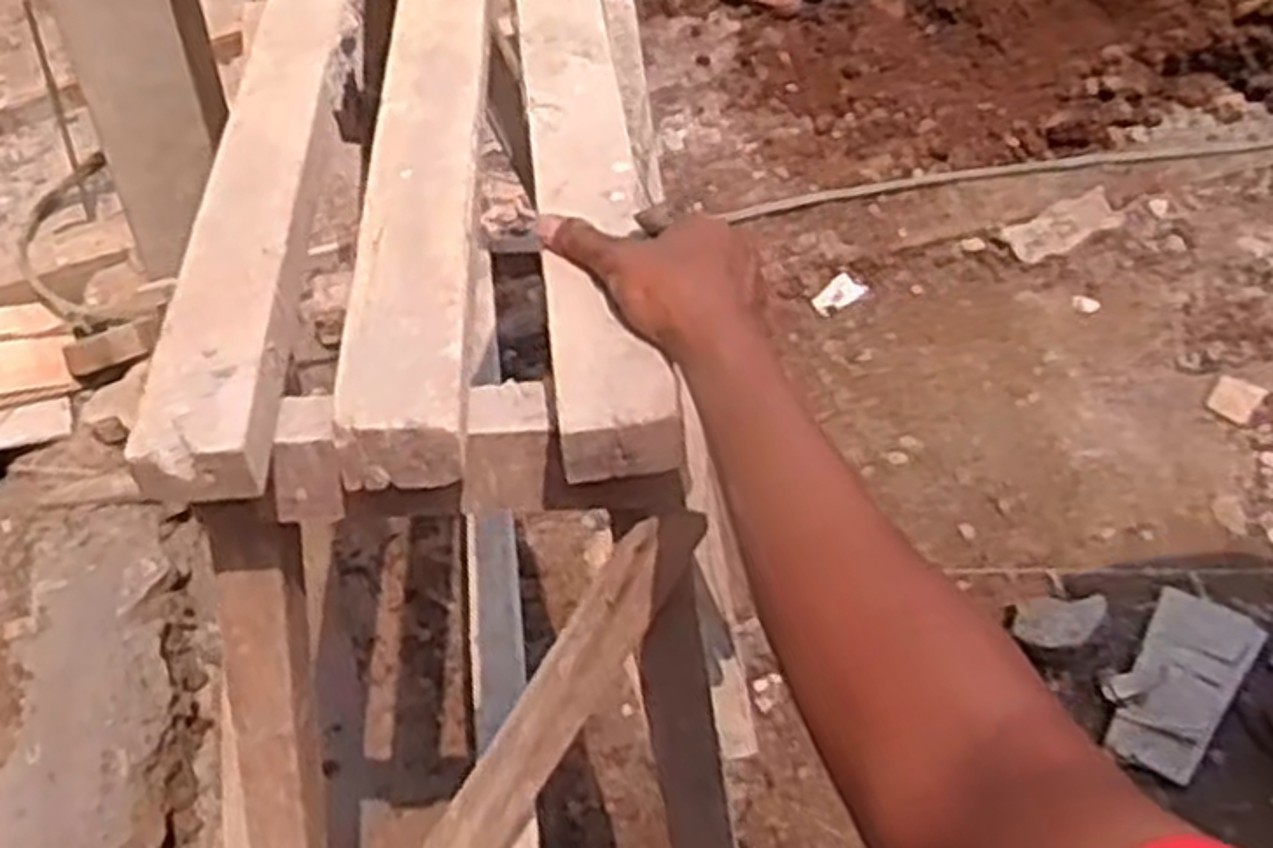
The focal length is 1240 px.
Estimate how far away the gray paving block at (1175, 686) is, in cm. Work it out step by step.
Endpoints: (1217, 603), (1129, 765)
True size ≈ 24.5 cm
Apparent size = √((1217 − 1129)² + (765 − 603)²) = 184 px
Depth = focal length × true size / apparent size = 1240 × 24.5 / 184 = 165.1 cm
